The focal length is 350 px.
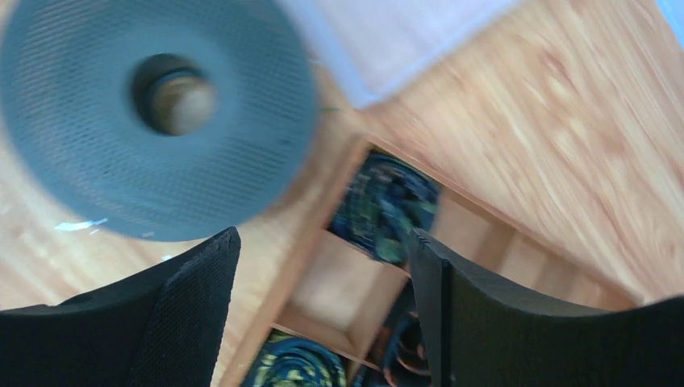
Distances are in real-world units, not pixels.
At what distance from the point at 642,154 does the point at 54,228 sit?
1.982 ft

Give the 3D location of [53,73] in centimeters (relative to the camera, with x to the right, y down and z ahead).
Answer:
(-18.0, -7.4, 21.7)

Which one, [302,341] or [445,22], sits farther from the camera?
[445,22]

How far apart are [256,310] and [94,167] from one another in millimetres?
178

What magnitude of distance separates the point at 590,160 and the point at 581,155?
0.015m

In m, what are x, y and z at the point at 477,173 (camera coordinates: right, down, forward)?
(0.143, -0.018, 0.358)

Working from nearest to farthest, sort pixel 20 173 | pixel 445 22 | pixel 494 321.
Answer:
pixel 494 321
pixel 20 173
pixel 445 22

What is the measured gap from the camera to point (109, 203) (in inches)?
8.99

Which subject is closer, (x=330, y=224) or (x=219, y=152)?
(x=219, y=152)

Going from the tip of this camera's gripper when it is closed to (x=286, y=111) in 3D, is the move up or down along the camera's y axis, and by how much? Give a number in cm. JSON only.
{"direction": "up", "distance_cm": 7.7}

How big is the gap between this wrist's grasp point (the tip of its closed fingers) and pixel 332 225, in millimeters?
136

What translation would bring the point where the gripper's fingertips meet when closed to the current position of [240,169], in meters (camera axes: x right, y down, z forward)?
(-0.063, -0.035, 0.096)

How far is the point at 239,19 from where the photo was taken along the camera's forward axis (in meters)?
0.238

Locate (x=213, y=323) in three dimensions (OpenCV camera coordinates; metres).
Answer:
(-0.043, 0.045, 0.119)

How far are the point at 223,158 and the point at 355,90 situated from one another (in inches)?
5.73

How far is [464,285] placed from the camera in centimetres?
8.7

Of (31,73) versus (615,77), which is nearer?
(31,73)

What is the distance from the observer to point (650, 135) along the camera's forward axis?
402 millimetres

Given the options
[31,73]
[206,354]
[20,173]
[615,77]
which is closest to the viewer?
[206,354]

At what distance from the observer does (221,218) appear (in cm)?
24.4

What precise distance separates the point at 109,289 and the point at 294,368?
0.233m

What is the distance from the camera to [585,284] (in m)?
0.385

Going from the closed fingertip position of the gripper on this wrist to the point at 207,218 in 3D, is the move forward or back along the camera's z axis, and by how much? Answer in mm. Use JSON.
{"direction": "forward", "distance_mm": 93}

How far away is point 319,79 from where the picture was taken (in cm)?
31.8

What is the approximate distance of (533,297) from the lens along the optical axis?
80 millimetres

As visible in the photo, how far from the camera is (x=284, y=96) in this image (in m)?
0.248
